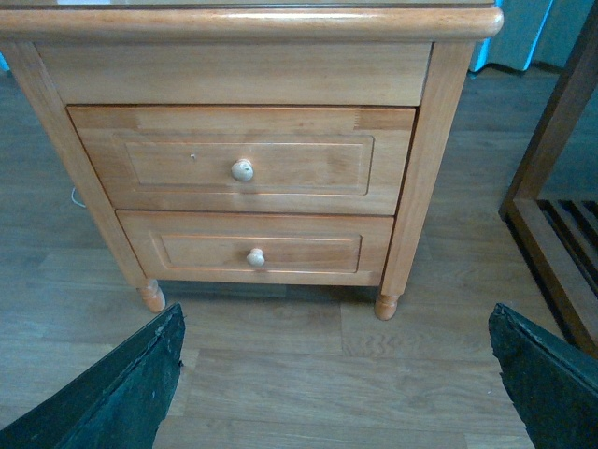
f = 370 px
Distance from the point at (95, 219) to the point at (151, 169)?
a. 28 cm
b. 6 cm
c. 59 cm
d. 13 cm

d. 13 cm

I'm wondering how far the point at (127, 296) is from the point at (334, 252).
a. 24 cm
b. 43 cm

b. 43 cm

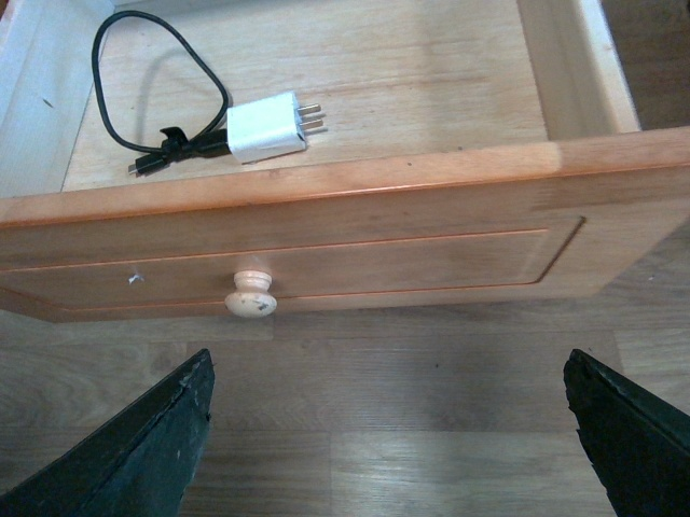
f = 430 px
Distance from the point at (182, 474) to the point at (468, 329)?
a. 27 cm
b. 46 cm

b. 46 cm

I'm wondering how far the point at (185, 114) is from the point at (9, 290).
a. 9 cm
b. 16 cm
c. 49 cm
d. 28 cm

b. 16 cm

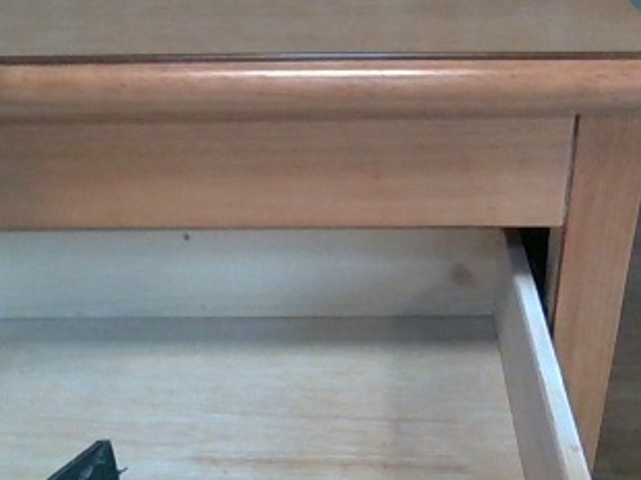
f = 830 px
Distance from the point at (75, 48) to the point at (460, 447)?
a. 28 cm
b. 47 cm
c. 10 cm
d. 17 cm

a. 28 cm

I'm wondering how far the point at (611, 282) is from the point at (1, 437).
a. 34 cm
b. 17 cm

a. 34 cm

